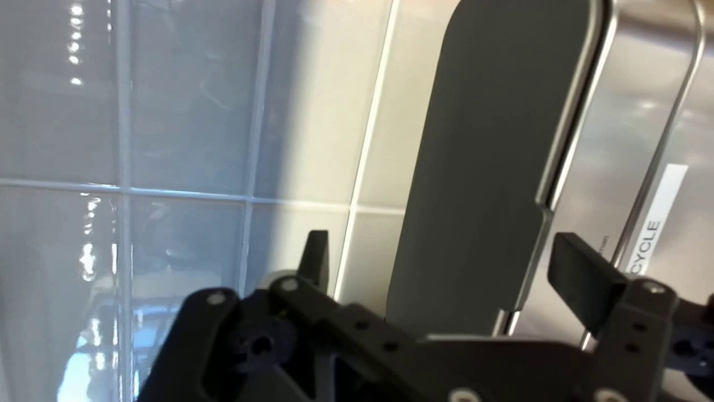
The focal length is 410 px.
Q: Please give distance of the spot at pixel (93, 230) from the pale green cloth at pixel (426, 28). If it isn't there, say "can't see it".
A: can't see it
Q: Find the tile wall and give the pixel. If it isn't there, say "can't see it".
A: (189, 112)
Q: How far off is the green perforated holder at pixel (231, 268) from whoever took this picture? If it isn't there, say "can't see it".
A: can't see it
